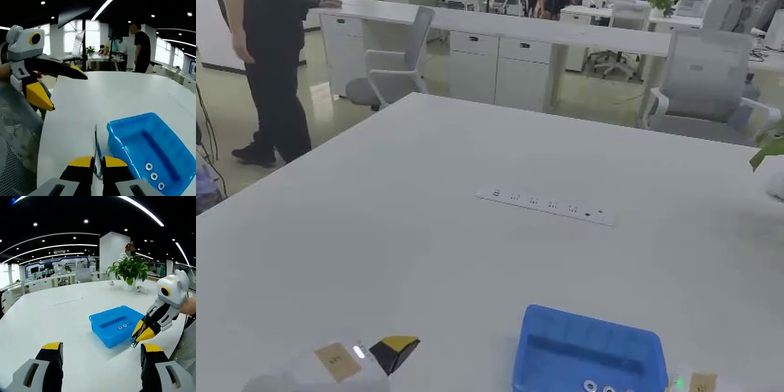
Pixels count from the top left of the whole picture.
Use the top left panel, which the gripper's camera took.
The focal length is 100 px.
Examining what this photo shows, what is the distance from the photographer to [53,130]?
205mm

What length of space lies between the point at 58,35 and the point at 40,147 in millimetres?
4291

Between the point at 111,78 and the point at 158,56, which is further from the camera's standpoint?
the point at 158,56

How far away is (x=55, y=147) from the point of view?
6.43 inches

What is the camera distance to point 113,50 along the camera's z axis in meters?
1.709

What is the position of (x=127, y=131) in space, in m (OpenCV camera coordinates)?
(0.062, 0.067, 0.185)

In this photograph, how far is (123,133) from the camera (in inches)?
7.23

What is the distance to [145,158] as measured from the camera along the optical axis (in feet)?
0.472

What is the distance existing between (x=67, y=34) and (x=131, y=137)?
13.999 feet

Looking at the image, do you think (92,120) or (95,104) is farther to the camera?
(95,104)

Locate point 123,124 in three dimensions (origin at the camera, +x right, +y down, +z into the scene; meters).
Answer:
(0.048, 0.048, 0.171)

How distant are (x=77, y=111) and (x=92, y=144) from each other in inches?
4.69

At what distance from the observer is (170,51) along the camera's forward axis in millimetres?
3876

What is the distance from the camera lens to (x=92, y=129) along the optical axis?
0.217 metres

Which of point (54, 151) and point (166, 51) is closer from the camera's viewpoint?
point (54, 151)

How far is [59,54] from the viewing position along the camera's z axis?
3.535 meters

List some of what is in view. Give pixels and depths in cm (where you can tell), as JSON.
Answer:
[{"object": "tweezers", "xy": [96, 140]}, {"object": "blue container", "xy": [133, 138], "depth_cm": 18.9}]

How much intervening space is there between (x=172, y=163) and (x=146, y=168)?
0.199ft
